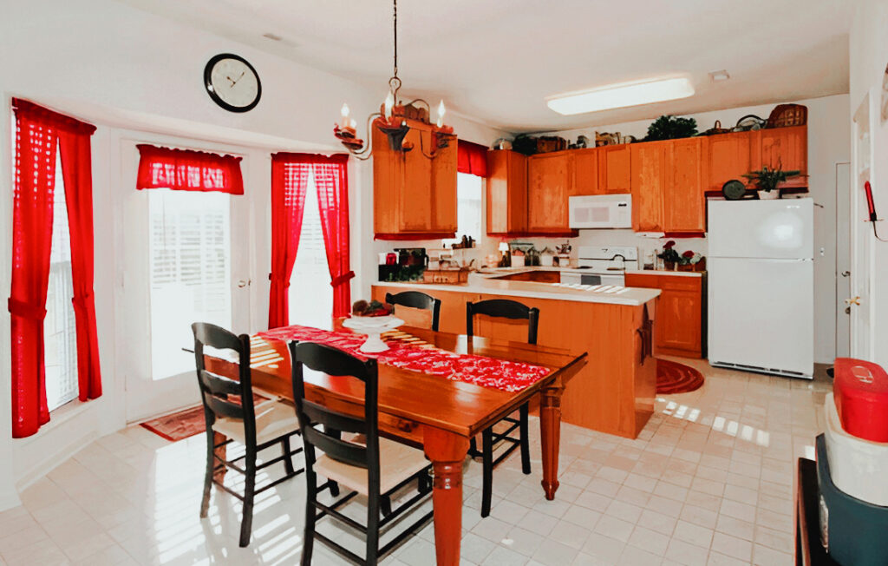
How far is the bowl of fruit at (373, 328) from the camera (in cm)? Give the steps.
Edge pixels: (389, 305), (361, 352)
True span ~ 27.4 cm
Span in pixels = sqrt((389 - 361)**2 + (352 - 305)**2) = 55 px
Focal length ~ 490 px
Depth = focal length * true span / span in pixels = 490 * 27.4 / 55 = 244.1 cm
